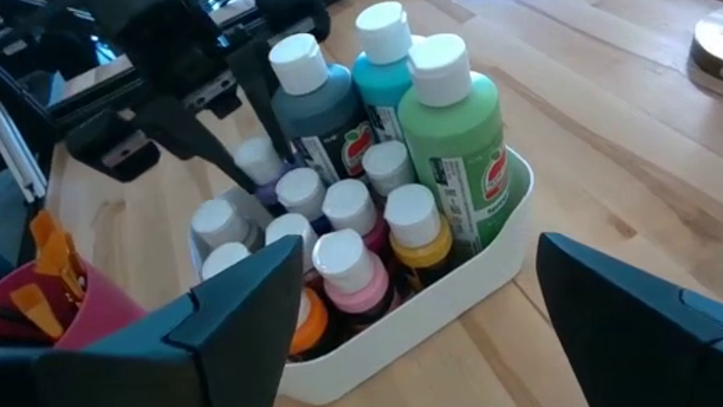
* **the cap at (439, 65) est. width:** 0.026 m
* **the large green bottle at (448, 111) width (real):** 0.046 m
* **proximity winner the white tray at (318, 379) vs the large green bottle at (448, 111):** The large green bottle
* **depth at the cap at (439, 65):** 0.194 m
